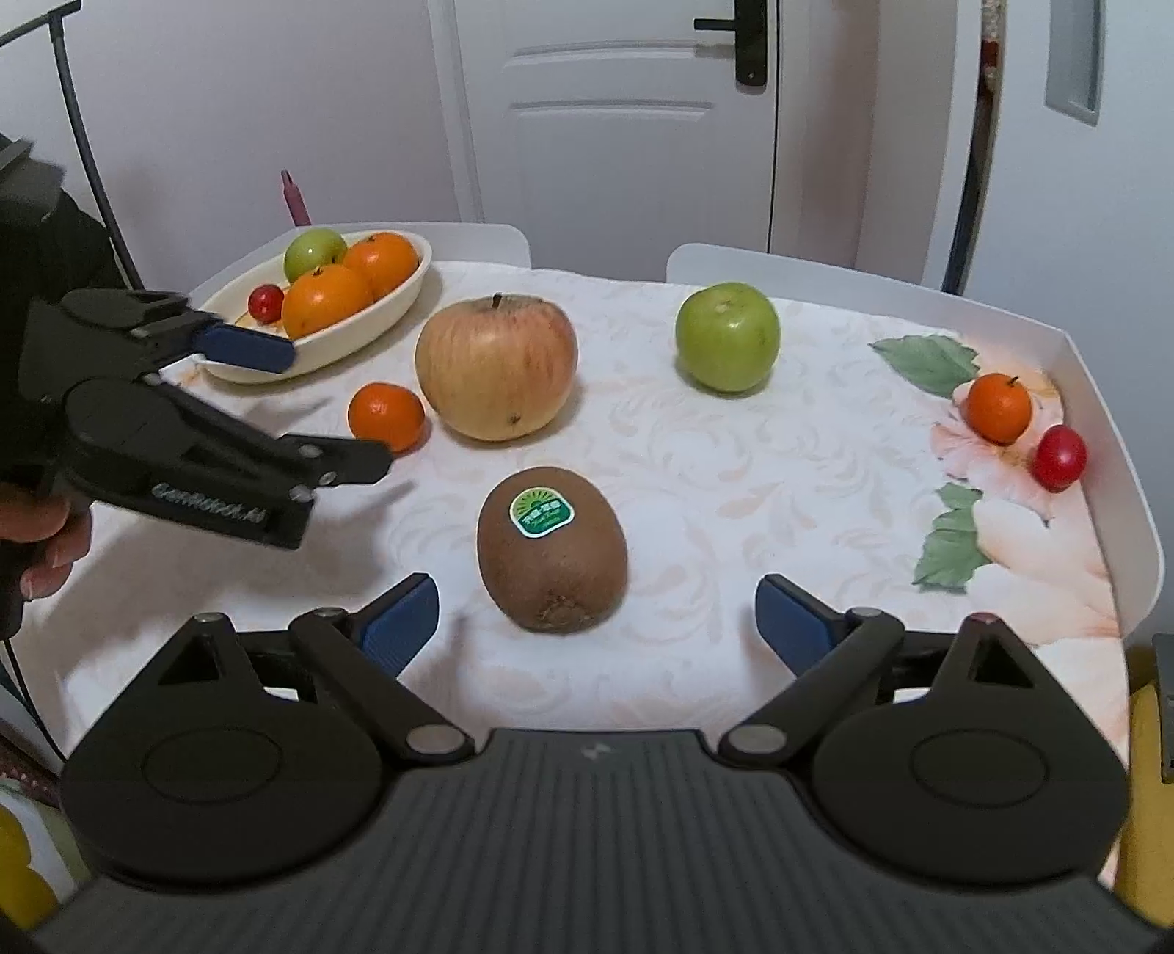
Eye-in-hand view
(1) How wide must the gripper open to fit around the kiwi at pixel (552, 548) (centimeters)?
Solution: 4.9
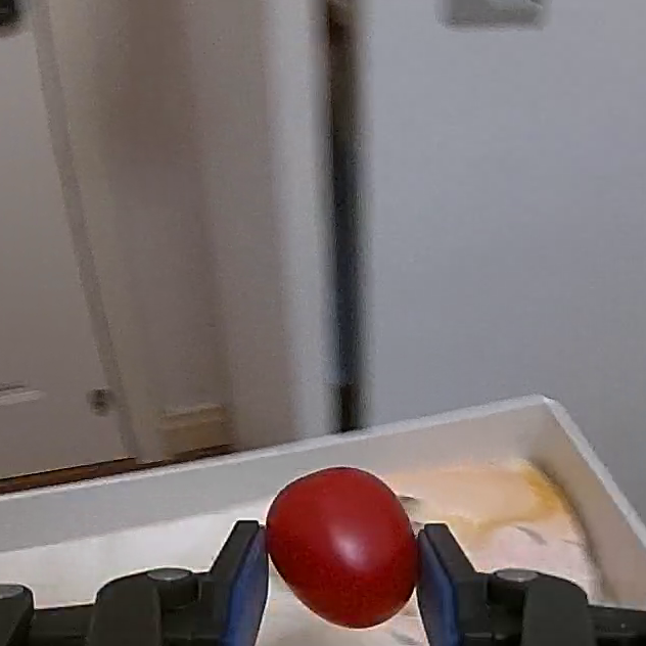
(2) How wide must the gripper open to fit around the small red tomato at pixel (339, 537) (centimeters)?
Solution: 2.5
